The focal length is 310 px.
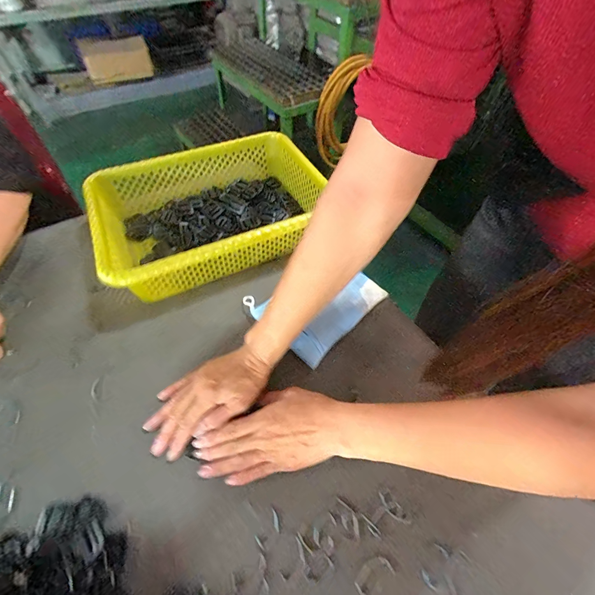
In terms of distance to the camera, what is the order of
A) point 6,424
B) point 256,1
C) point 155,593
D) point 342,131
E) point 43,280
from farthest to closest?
point 256,1 → point 342,131 → point 43,280 → point 6,424 → point 155,593

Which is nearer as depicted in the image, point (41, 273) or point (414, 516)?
point (414, 516)

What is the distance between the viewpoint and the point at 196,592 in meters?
0.277

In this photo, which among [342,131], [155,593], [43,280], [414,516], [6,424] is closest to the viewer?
[155,593]

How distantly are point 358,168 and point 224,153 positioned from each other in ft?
1.259

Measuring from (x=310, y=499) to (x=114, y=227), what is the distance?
1.683 ft

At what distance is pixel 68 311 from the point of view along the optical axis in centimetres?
46.6

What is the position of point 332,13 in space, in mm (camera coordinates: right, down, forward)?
(179, -1457, 1583)

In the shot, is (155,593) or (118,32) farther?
(118,32)

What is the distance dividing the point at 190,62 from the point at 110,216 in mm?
2388

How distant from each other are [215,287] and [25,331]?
0.860 ft

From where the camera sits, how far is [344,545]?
0.980 feet

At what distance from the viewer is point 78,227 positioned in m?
0.570

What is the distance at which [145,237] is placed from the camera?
0.527 meters

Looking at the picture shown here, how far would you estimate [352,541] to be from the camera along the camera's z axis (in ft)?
0.986

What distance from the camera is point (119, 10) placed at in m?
1.786

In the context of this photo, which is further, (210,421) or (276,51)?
(276,51)

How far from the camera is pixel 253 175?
0.619 metres

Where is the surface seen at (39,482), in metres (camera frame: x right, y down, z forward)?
(-0.274, 0.197, 0.329)

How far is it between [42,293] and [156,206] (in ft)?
0.755

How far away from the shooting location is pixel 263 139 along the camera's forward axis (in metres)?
0.587

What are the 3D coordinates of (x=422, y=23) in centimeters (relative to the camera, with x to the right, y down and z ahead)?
(8.5, -18.6, 20.9)

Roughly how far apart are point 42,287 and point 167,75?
2246mm
